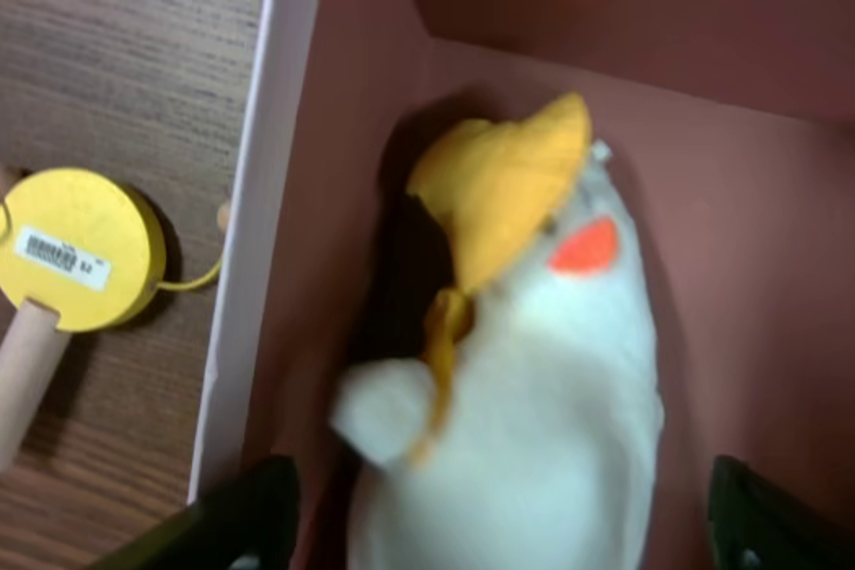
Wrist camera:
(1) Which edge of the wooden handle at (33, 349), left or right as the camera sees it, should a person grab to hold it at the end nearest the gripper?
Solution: right
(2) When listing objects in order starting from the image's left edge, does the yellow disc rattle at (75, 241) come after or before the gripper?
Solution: before
